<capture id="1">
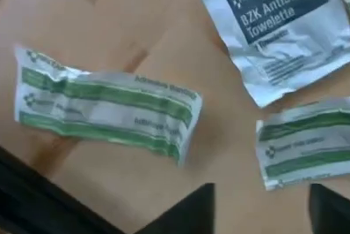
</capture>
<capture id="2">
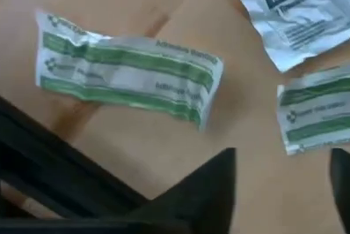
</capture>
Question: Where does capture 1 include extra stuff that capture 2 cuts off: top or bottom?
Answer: top

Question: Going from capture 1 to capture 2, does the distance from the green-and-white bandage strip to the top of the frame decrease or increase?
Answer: decrease

